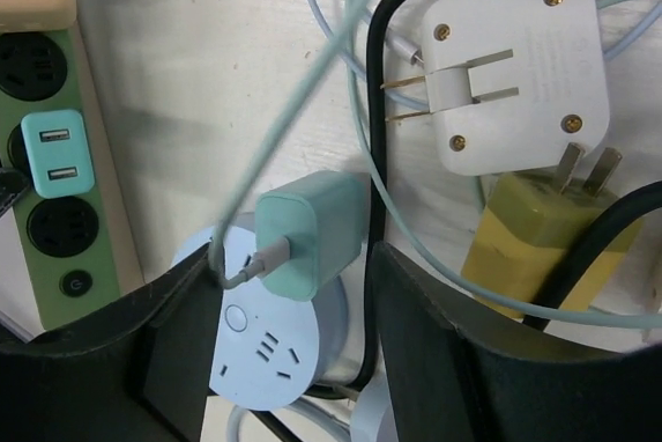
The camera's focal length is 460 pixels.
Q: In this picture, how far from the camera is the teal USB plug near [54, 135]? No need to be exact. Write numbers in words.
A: Nine inches
